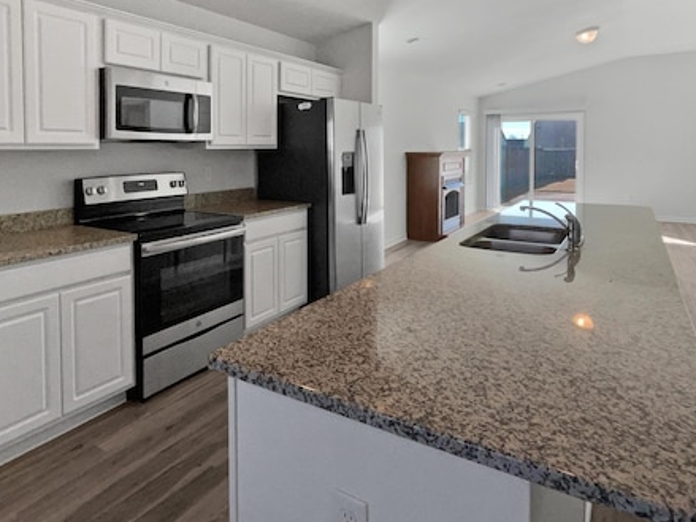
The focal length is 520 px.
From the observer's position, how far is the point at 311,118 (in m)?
3.82

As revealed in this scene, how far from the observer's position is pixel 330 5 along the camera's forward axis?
150 inches

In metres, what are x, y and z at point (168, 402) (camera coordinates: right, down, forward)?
(-0.94, 0.73, 2.78)

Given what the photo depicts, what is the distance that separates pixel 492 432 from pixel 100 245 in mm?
2138

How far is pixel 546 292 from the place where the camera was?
59.7 inches

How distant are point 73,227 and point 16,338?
0.84m

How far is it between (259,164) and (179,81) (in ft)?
4.08

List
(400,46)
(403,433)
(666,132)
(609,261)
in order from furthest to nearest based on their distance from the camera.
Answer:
(666,132), (400,46), (609,261), (403,433)

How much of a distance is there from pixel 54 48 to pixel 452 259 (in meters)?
2.11

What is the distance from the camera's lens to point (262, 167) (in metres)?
4.19

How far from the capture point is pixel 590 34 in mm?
5962

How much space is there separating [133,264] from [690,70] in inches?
372

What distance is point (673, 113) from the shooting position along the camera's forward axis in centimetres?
869

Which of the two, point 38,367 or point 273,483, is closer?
point 273,483

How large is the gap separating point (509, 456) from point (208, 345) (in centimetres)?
259

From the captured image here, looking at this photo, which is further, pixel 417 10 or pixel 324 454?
pixel 417 10

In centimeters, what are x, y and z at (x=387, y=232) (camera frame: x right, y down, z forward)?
(51, -38, 677)

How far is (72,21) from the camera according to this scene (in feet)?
8.08

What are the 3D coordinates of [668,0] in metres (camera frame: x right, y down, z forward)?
(3.47, -2.82, 5.52)

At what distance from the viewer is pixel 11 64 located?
2.24 metres

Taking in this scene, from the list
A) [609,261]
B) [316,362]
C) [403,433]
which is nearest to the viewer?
[403,433]

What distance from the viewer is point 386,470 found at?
2.94 ft

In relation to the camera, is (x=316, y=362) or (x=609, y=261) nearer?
(x=316, y=362)
